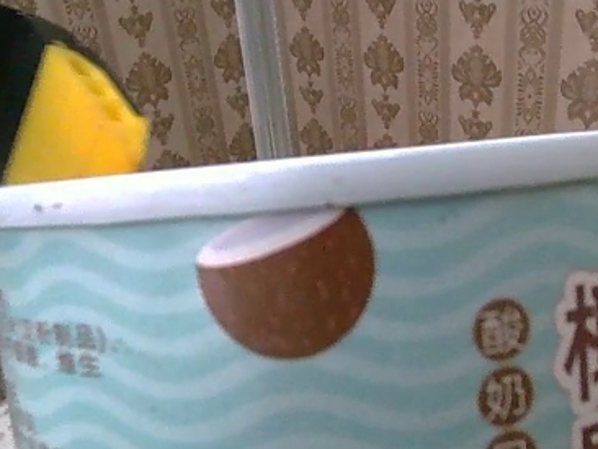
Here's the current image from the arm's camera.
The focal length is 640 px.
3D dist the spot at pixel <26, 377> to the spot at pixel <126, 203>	2.2 cm.
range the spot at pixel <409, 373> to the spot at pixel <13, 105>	23.4 cm.
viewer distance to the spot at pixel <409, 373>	4.8 cm.
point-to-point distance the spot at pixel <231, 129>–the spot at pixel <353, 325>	96.2 cm.
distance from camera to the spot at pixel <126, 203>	5.0 cm.
